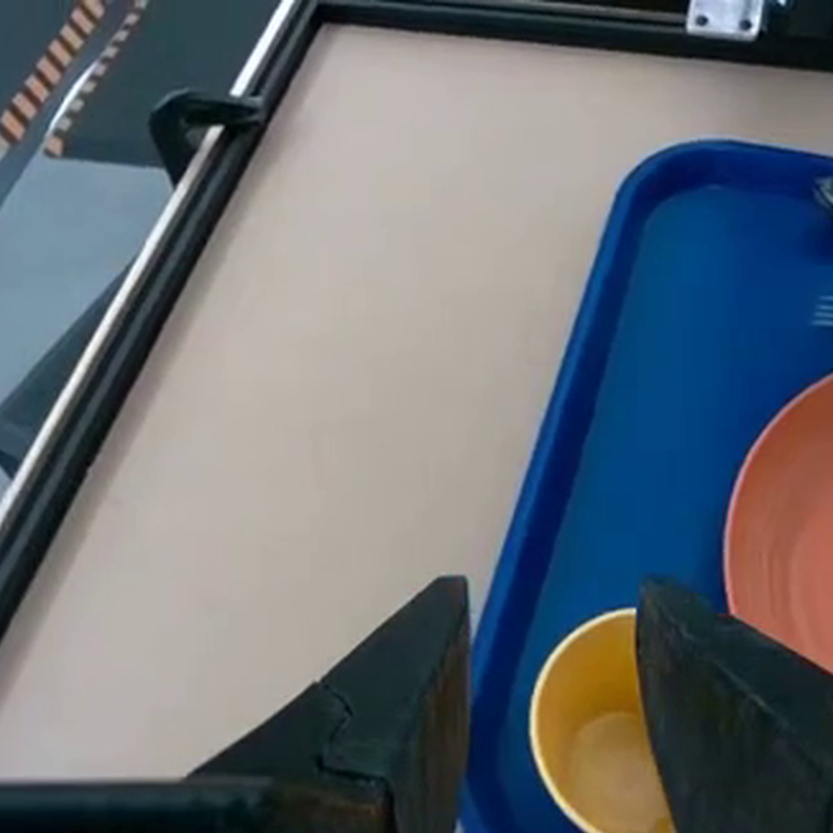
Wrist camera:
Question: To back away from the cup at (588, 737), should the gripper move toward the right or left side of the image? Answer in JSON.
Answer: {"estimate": "left"}

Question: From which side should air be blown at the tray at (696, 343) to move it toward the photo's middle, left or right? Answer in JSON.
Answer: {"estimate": "right"}

